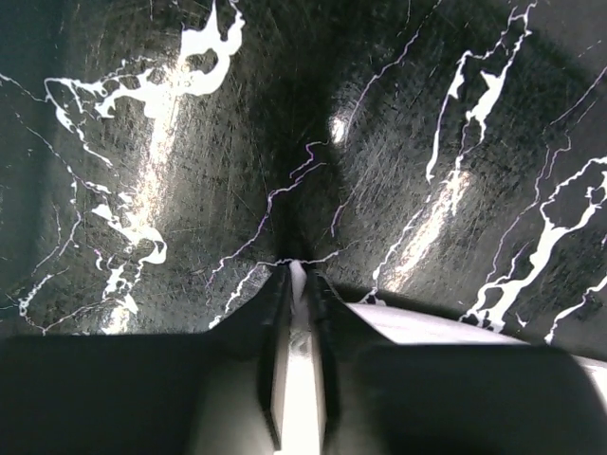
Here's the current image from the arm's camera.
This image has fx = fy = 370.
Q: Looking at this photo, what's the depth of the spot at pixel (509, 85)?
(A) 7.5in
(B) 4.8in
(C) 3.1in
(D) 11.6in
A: (B)
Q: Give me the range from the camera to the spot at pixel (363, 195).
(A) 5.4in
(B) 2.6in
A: (A)
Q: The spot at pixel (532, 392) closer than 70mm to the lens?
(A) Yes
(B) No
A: (A)
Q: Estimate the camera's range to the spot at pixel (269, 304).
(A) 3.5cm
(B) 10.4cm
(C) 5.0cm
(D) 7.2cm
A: (B)
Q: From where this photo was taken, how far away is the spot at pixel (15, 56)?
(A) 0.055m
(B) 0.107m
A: (B)
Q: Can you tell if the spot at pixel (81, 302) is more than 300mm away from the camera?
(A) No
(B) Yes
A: (A)
